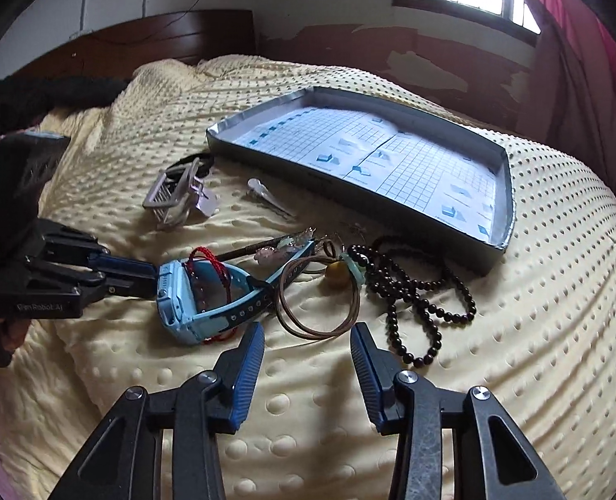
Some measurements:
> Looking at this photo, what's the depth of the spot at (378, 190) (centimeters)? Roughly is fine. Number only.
24
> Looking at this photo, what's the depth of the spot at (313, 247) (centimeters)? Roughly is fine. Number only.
17
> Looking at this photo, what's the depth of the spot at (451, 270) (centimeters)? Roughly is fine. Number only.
17
